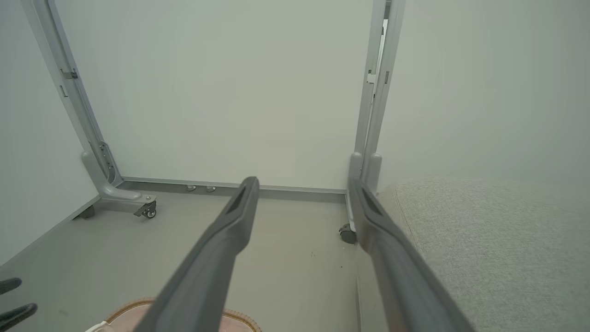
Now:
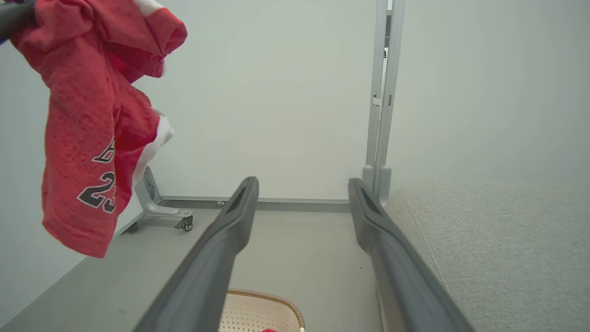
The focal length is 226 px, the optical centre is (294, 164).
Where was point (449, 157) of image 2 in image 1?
[446, 147]
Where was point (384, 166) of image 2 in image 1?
[374, 154]
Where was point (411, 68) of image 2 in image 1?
[415, 40]
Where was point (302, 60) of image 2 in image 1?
[285, 22]
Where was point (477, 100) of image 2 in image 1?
[484, 84]
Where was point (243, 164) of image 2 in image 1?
[215, 145]
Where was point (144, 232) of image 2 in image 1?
[101, 217]
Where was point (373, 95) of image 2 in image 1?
[368, 70]
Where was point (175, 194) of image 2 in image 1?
[139, 176]
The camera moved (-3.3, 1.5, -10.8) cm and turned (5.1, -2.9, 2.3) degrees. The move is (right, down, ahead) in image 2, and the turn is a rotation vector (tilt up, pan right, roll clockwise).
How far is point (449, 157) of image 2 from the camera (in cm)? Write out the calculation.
Same point in image 1: (446, 147)
Lens distortion: small
With the camera's turn undone = (446, 147) rotated by (-5.1, 2.9, -2.3) degrees = (462, 160)
Shift in x = 462 − 449 = 13 px
Pixels from centre = 462 − 294 = 168 px
Depth = (focal length × move right − pixels from centre × move ahead) ÷ shift = (226 × (-3.3) − 168 × (-10.8)) ÷ 13 = (-745.8 − (-1814.4)) ÷ 13 = 1068.6 ÷ 13 = 82.2 cm
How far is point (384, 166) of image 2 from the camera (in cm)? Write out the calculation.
Same point in image 1: (374, 154)
Lens distortion: small
With the camera's turn undone = (374, 154) rotated by (-5.1, 2.9, -2.3) degrees = (387, 171)
Shift in y = 171 − 166 = 5 px, too small to triangulate
Estimated depth ≈ 85.9 cm
